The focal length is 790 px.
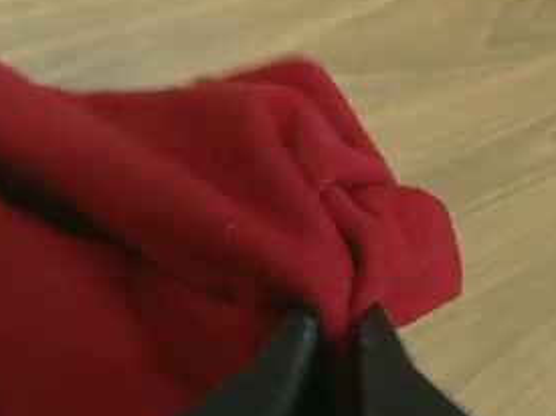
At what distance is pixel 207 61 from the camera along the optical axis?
30.8cm

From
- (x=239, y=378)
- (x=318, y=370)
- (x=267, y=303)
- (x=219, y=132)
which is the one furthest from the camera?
(x=219, y=132)

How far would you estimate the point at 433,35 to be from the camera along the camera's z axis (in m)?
0.37

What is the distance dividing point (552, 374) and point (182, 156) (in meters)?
0.26

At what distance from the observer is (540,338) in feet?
1.25

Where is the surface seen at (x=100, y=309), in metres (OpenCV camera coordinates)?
(-0.047, 0.028, 0.220)

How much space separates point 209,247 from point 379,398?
0.10 metres

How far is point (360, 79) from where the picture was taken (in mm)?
345

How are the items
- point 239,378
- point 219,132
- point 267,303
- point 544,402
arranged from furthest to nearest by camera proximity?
point 544,402
point 219,132
point 267,303
point 239,378

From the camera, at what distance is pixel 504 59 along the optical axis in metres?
0.40

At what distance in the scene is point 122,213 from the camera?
20.5 cm

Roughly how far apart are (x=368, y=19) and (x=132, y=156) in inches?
7.07

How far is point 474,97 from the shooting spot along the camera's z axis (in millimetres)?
380

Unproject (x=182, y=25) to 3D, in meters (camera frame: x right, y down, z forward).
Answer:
(-0.035, -0.069, 0.305)

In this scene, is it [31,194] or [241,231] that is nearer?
[241,231]

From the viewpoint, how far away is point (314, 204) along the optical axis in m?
0.18

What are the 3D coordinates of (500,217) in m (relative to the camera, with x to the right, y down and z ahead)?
(0.109, 0.004, 0.377)

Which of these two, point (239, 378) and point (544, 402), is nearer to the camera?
point (239, 378)

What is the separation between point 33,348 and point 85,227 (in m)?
0.04

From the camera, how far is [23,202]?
22.6 centimetres

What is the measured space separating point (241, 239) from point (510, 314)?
23.4cm

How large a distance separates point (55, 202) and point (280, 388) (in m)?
0.13
